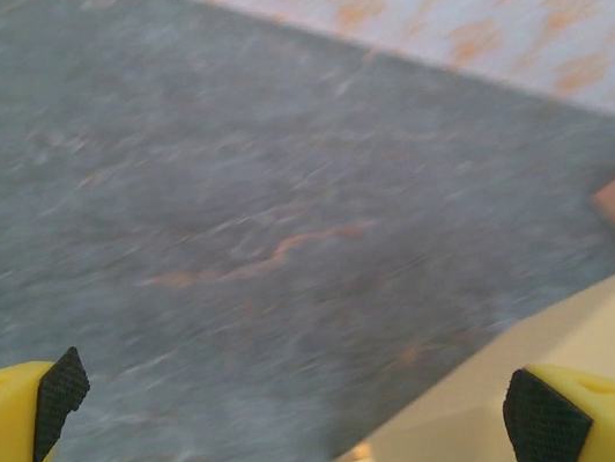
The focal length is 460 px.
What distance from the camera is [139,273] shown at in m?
0.282

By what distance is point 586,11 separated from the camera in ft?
1.581

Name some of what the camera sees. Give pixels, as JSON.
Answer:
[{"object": "box", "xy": [462, 401]}]

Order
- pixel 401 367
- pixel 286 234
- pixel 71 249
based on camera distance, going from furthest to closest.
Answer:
pixel 286 234 > pixel 401 367 > pixel 71 249

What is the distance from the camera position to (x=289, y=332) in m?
0.296

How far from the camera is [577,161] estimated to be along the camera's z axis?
51.3 cm

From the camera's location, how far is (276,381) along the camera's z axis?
277mm

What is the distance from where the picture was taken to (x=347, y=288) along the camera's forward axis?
0.328 metres

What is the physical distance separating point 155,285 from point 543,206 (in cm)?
37.1

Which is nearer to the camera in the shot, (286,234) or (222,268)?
(222,268)

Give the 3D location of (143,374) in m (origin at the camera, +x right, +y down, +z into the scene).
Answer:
(-0.092, 0.081, 0.253)

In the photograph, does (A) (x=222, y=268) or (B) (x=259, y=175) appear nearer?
(A) (x=222, y=268)

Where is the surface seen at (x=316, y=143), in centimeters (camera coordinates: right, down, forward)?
(0.7, -7.6, 39.4)

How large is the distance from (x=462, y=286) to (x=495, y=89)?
0.290 meters

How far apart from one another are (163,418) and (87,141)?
19.9 cm

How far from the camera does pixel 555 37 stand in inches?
19.97

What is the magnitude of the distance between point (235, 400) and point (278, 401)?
0.084 feet

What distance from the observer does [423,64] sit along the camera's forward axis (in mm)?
518
